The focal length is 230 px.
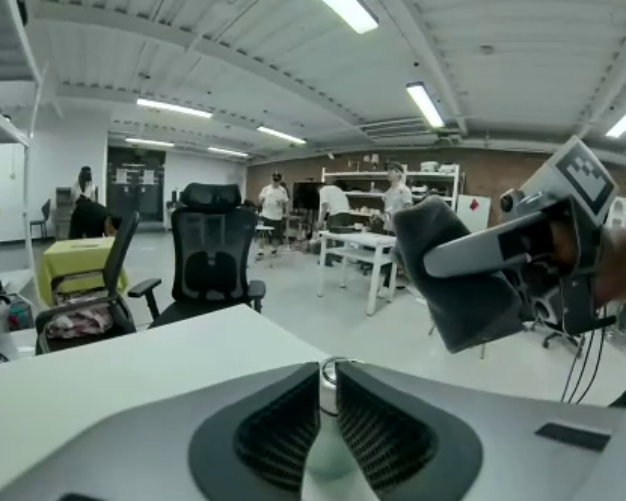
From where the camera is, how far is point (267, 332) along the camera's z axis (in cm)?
49.6

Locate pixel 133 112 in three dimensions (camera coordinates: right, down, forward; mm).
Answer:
(-3901, -2956, 3807)

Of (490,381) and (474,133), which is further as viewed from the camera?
(474,133)

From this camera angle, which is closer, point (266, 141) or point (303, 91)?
point (303, 91)

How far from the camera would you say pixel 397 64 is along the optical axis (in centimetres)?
222.5

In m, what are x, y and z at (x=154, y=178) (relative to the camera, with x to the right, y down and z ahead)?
(-4.203, -1.889, 5.295)

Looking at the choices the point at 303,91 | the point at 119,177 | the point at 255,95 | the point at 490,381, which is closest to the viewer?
the point at 490,381

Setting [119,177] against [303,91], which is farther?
[119,177]

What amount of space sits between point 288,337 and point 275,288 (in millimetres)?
2450

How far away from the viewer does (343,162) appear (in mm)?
5025

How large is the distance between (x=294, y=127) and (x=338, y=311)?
4400mm

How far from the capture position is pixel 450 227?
0.17 m

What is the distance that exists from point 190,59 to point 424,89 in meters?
2.99

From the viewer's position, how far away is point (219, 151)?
18.321ft

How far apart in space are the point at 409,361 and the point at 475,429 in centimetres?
184.0

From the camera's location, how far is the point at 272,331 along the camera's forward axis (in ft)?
1.65

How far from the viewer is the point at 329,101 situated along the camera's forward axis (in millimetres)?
3449

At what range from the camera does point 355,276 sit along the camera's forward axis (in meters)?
3.55

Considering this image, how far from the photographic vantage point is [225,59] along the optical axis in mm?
2152

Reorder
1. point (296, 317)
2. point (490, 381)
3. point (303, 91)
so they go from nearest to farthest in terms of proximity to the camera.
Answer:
1. point (490, 381)
2. point (296, 317)
3. point (303, 91)

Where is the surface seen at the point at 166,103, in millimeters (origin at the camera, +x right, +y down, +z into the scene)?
(-2250, -2226, 2823)

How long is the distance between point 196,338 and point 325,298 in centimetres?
231.7

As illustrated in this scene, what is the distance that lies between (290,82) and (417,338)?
3.59 metres
